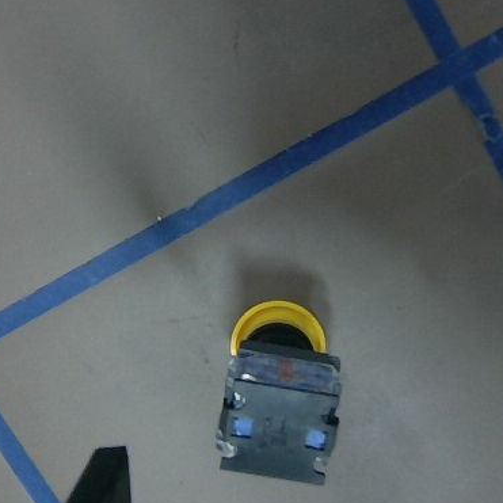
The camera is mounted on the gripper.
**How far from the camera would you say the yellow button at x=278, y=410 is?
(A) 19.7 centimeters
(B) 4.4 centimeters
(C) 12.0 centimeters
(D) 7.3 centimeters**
(A) 19.7 centimeters

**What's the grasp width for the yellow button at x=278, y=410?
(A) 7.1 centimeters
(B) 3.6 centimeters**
(B) 3.6 centimeters

